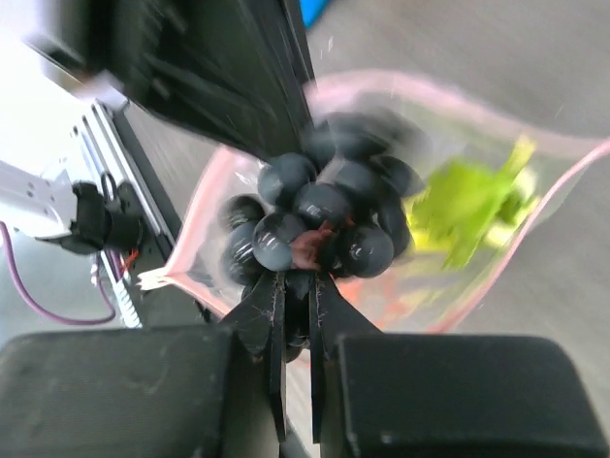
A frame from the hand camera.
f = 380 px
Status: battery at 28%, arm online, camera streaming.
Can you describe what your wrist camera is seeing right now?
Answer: My black gripper is at a bunch of dark, round fruit that looks like grapes, above an open, pinkish-rimmed container. Something leafy and yellow-green sits inside the container on the right. Off to the left there is some equipment with a metal rail and a purple cable, over a grey surface.
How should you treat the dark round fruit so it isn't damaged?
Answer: Grip the bunch gently and move it slowly so the fruit isn't squashed or pulled off.
distance the dark grapes at (321, 213) and pixel (418, 62)
I need it in mm.
Answer: Roughly 406 mm.
The dark grapes at (321, 213) vs pixel (170, 186): is the first one farther from the camera? Write 1 for yes and 0 for no.
Answer: 0
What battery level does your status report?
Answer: My status reports the battery at 28%.
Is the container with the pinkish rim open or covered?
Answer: Open at the top
